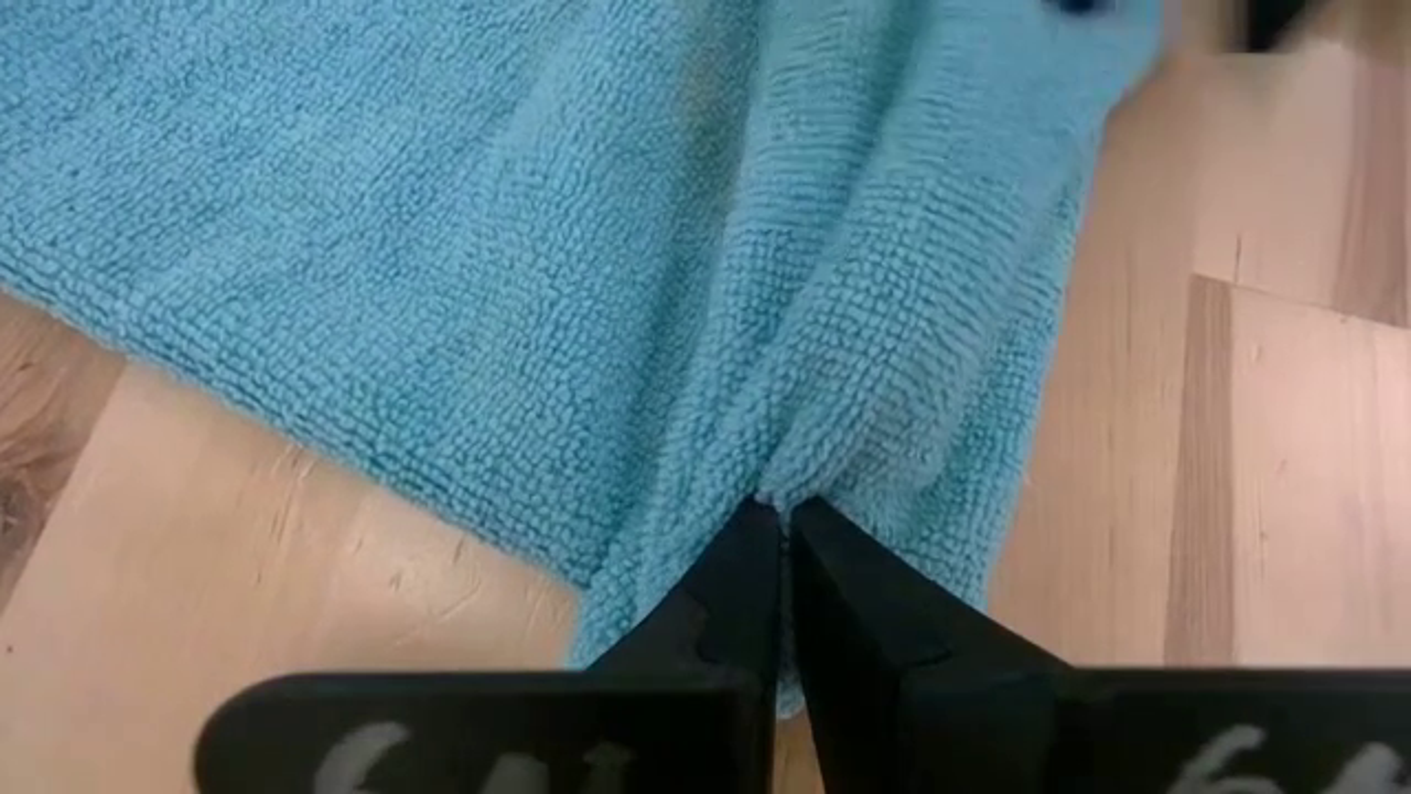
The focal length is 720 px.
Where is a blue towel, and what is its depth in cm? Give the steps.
Position in the image: (614, 256)
Opposite edges: (89, 331), (1054, 331)
Size in the image = 1054 − 89 = 965 px
Actual size ≈ 14.7 cm
Depth = focal length × actual size ÷ size in the image = 720 × 14.7 ÷ 965 = 11.0 cm
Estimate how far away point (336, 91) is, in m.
0.12
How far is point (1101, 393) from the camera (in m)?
0.12
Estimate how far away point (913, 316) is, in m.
0.10
